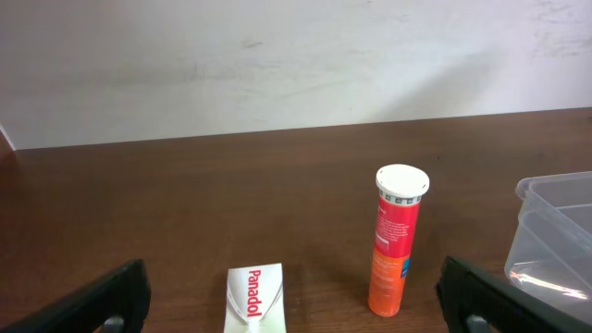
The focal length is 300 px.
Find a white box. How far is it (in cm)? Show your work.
Location: (255, 282)
Edge pixels: (227, 298), (282, 298)
Apparent size = 282 - 227 = 55 px
True size ≈ 4.7 cm
Depth = focal length × true size / apparent size = 300 × 4.7 / 55 = 25.6 cm
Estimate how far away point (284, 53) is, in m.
0.55
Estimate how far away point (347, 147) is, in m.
0.54
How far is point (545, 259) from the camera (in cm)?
24.0
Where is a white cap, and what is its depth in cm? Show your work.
Location: (401, 180)
Edge pixels: (376, 181), (428, 181)
Apparent size = 428 - 376 = 52 px
True size ≈ 3.5 cm
Depth = focal length × true size / apparent size = 300 × 3.5 / 52 = 20.2 cm
